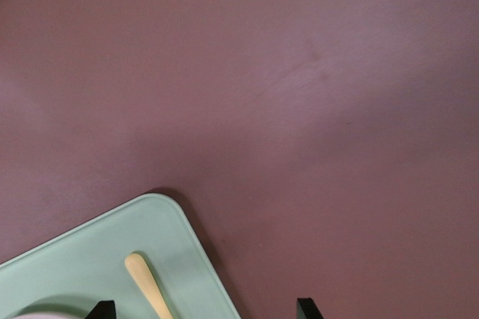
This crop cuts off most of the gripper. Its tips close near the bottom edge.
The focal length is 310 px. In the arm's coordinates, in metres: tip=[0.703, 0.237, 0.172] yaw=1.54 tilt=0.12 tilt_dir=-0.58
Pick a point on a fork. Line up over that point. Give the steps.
Fork: at (162, 310)
Spot straight below the gripper: (225, 211)
Gap right in the picture ≈ -0.075 m
Gap up in the picture ≈ -0.119 m
Picture right, in the arm's axes = (cos(yaw), sin(yaw)) = (cos(1.54), sin(1.54)) = (0.031, 1.000)
Picture up, in the arm's axes = (-sin(yaw), cos(yaw)) = (-1.000, 0.031)
Move = gap right * picture right + gap up * picture up = -0.075 * (0.031, 1.000) + (-0.119) * (-1.000, 0.031) = (0.117, -0.079) m
Goal = tip + move = (0.703, 0.237) + (0.117, -0.079) = (0.820, 0.158) m
Distance to move = sqrt(0.117^2 + (-0.079)^2) = 0.141 m
Lined up before moving (within 0.02 m)? 0.141 >= 0.02, so no
